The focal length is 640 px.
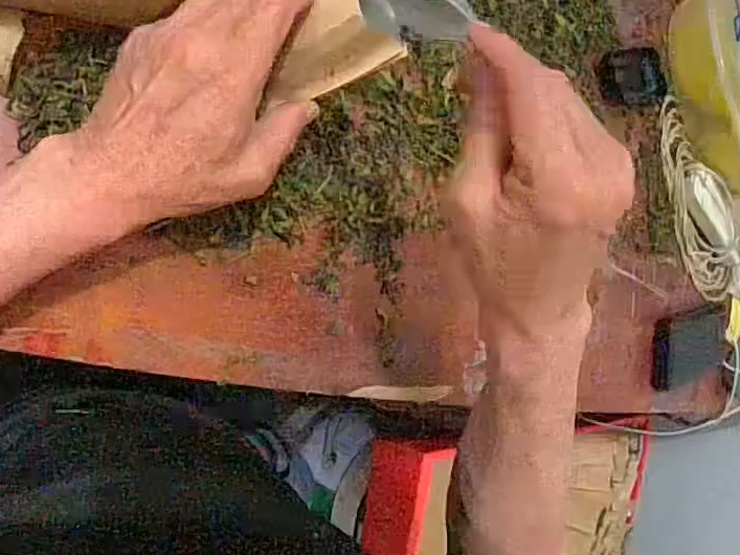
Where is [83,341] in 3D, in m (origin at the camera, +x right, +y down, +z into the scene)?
(-0.154, 0.037, 0.324)

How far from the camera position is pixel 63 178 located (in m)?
0.265

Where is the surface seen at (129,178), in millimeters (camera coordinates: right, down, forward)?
(-108, -45, 274)

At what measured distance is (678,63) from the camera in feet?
2.261

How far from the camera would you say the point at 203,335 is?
1.193 feet

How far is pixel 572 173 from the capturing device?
0.236 meters

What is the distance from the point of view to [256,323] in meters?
0.381

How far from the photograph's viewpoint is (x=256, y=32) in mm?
276

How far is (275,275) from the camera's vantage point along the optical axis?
1.275 ft

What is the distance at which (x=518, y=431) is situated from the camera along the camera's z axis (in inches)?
12.74

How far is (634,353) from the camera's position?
1.990ft
